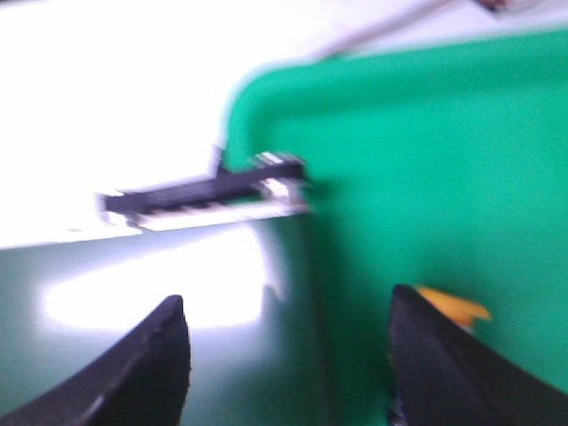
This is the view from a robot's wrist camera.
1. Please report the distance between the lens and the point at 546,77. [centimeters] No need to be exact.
26 cm.
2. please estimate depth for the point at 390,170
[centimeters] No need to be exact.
28 cm.
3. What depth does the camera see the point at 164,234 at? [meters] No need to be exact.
0.21 m.
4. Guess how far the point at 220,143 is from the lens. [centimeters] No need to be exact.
29 cm.
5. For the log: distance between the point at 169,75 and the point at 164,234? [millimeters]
138 mm.
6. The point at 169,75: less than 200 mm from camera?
No.
